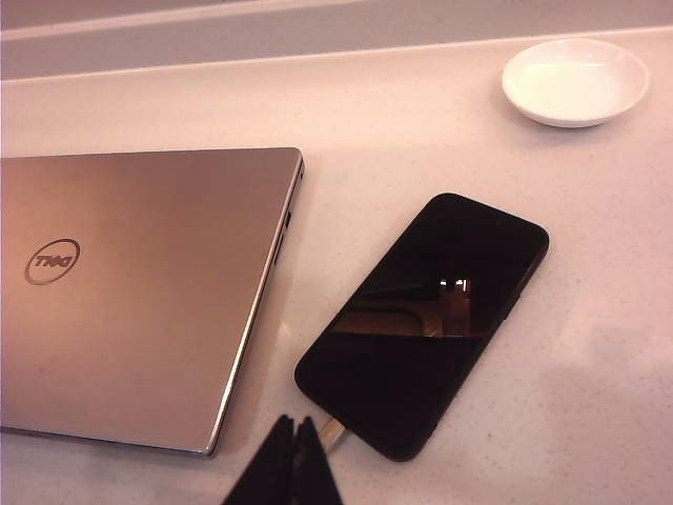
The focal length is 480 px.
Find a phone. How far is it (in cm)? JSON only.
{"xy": [386, 368], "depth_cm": 25.9}
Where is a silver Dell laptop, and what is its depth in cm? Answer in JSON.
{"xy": [139, 255], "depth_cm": 32.8}
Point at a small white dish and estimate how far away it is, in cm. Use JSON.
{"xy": [569, 83], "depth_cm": 38.0}
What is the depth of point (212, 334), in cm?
27.7
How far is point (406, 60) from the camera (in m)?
0.452
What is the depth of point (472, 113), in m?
0.389
